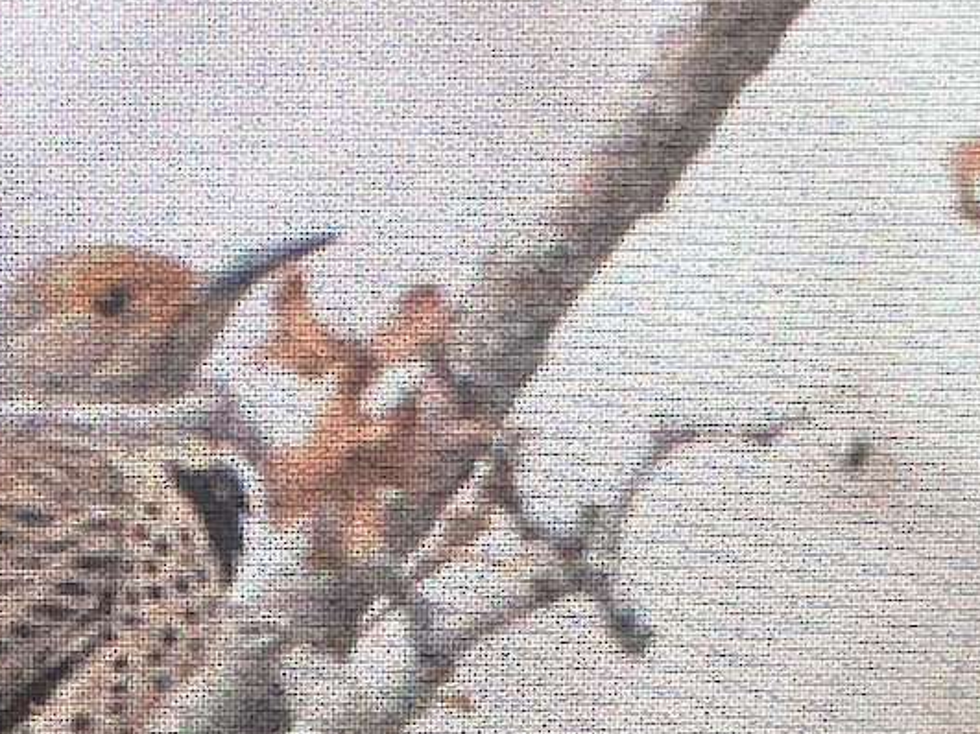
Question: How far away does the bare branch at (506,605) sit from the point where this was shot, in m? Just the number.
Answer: 0.709

